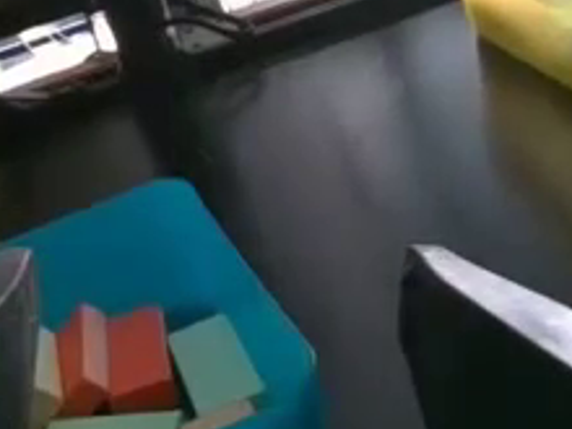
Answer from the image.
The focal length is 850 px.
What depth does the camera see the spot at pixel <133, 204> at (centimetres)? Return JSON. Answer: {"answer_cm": 40.6}
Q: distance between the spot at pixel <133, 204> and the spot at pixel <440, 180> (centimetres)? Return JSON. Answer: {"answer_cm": 17.8}
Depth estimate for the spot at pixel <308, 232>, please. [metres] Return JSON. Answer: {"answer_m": 0.474}
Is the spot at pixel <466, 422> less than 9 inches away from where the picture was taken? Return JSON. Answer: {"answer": true}
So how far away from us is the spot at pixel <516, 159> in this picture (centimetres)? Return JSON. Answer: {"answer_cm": 48.7}
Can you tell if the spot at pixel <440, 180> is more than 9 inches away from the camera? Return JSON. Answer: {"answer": true}
